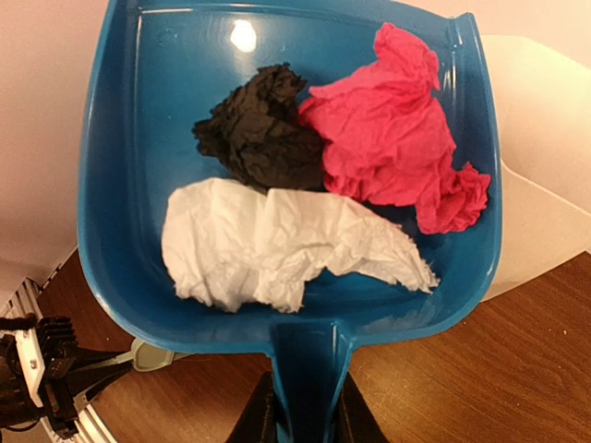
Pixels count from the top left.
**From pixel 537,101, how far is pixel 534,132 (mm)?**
40 mm

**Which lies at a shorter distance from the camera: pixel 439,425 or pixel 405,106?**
pixel 405,106

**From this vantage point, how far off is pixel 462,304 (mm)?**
79 mm

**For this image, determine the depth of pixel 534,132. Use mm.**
281 mm

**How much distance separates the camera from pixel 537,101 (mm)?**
256 mm

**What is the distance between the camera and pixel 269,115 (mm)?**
74 mm

